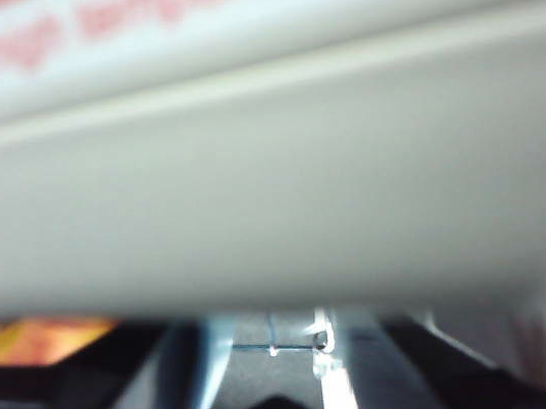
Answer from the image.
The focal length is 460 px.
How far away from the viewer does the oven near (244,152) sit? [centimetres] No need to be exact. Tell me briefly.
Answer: Along the camera's viewing axis, the oven near (244,152) is 9 centimetres out.
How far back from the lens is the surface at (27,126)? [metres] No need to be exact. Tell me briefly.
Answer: The surface at (27,126) lies at roughly 0.11 metres from the camera.
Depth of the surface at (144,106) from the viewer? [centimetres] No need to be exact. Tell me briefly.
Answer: Looking through the camera, the surface at (144,106) is about 10 centimetres away.
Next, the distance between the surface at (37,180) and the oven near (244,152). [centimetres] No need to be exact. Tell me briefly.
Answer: The oven near (244,152) lies at a distance from the surface at (37,180) of about 5 centimetres.
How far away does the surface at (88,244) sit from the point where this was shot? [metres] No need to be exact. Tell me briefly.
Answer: Seen from the camera, the surface at (88,244) lies at a depth of 0.10 metres.
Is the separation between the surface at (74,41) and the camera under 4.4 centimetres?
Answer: Nope
